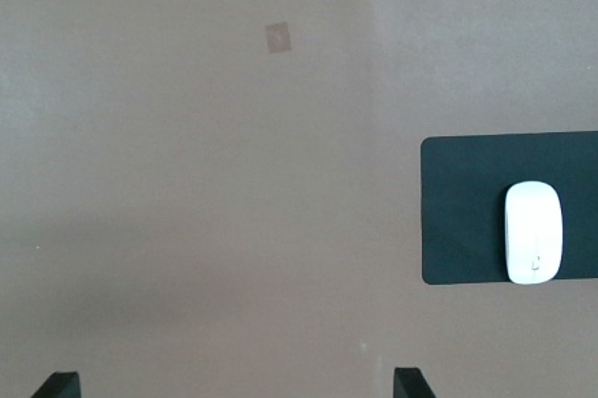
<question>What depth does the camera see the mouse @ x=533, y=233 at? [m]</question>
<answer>0.551</answer>
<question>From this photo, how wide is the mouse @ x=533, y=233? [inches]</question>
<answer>2.4</answer>
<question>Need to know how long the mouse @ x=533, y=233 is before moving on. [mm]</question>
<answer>108</answer>
